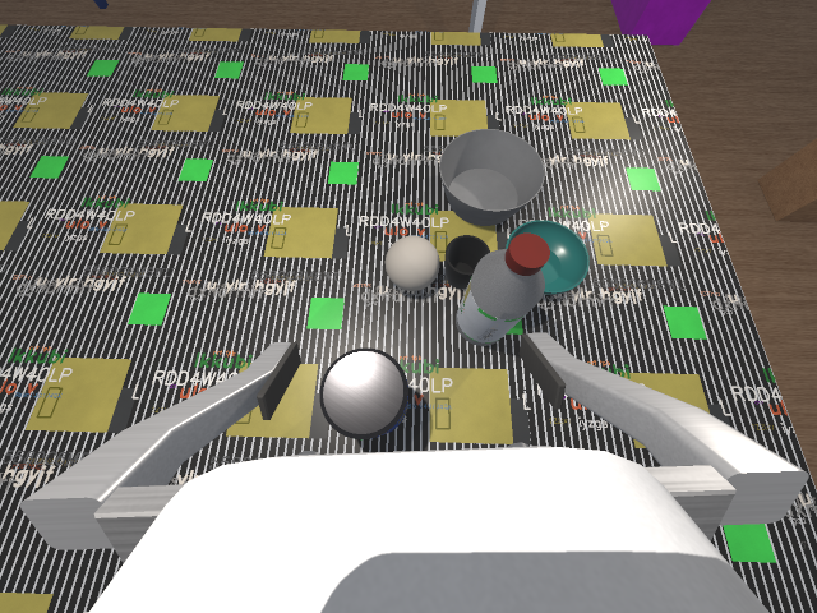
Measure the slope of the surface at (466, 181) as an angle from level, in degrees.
0 degrees.
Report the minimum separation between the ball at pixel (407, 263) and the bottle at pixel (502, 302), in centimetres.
4.1cm.
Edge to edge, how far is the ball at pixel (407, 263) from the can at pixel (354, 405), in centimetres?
9.4cm.
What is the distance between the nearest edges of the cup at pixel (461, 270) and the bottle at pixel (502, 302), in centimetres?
0.9cm.
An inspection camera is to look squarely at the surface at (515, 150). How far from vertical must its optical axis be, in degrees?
74 degrees.
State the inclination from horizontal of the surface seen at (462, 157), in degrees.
72 degrees.
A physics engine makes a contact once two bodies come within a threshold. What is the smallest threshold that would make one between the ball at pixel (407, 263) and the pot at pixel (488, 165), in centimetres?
6.6cm.
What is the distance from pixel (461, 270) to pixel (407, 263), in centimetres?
9.6cm.
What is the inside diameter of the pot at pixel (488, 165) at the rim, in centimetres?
13.3cm.
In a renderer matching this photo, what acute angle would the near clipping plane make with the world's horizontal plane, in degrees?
21 degrees.
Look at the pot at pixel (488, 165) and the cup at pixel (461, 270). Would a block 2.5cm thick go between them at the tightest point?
Yep.
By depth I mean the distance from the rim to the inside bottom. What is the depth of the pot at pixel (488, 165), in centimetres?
5.3cm.
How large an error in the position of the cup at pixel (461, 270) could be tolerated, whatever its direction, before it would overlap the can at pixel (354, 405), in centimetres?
12.8cm.
